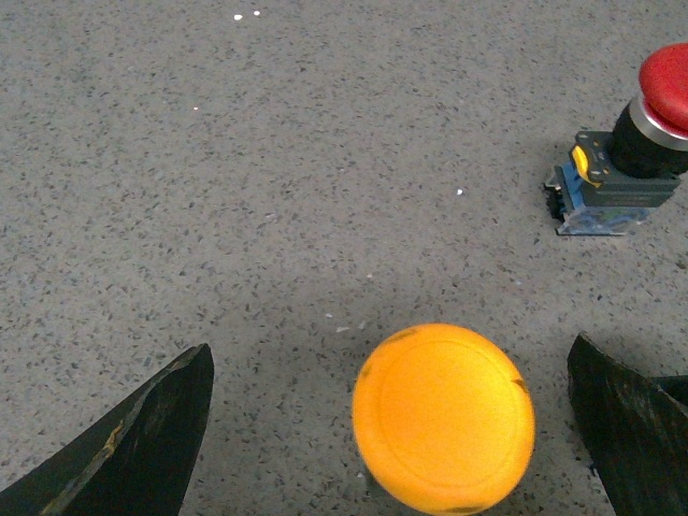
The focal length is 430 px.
[INFO] Euclidean distance to the red-capped button at (656,97) from fingertips: 119 millimeters.
[INFO] end effector lateral offset to the yellow button at (443,417): Right 9 millimeters.
